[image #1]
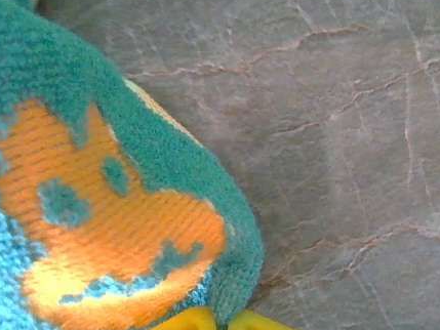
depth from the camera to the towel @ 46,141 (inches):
2.8
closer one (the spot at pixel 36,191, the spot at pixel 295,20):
spot at pixel 36,191
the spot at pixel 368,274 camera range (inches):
3.8
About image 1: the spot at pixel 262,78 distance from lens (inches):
3.9
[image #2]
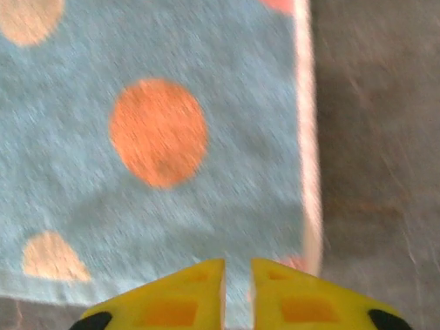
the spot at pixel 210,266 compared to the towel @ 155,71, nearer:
spot at pixel 210,266
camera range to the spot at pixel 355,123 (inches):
4.8
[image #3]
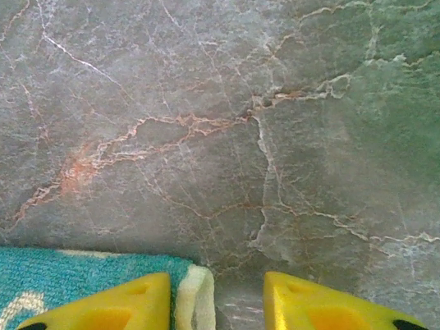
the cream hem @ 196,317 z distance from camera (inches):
3.7
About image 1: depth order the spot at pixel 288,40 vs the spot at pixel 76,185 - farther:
spot at pixel 288,40
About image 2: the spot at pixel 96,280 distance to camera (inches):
6.5
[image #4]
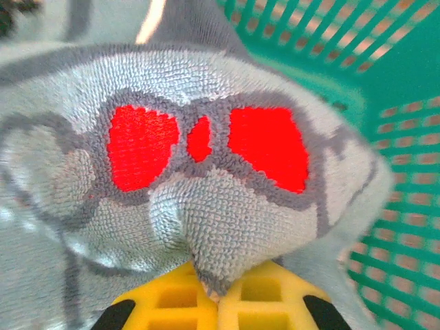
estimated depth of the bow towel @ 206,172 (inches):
3.2
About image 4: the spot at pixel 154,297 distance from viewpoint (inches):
2.6
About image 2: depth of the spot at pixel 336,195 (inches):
5.1
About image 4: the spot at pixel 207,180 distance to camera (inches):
3.2
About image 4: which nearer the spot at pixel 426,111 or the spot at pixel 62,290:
spot at pixel 62,290
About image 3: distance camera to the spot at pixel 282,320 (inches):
2.7
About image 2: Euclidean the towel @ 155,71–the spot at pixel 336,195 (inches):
3.5
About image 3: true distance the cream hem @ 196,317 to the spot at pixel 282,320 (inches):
1.3
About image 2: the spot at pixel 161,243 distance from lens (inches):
5.9
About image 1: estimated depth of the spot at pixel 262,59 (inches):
3.9
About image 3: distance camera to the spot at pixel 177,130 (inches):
3.8
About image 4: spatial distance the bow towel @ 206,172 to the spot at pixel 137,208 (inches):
1.1
